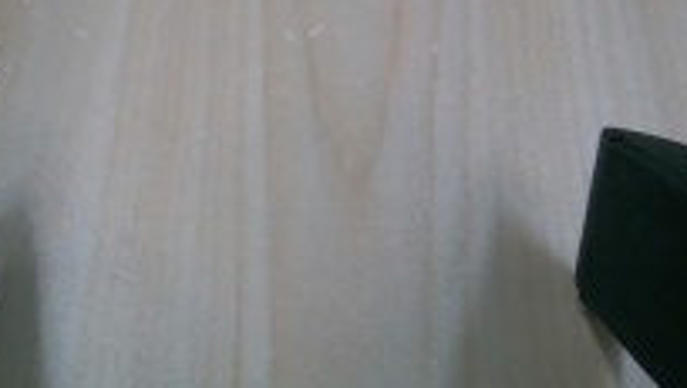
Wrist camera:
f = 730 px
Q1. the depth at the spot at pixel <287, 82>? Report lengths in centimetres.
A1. The camera is 11.9 centimetres from the spot at pixel <287, 82>.

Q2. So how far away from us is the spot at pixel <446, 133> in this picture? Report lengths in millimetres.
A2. Looks like 120 millimetres.

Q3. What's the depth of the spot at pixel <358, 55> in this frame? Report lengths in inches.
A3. It's about 4.8 inches away.

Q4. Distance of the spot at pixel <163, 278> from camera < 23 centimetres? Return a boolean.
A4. true

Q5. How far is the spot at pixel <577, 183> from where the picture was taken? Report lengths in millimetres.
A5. 121 millimetres.

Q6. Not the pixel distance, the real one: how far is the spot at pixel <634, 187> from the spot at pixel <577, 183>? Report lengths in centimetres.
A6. Around 3.4 centimetres.

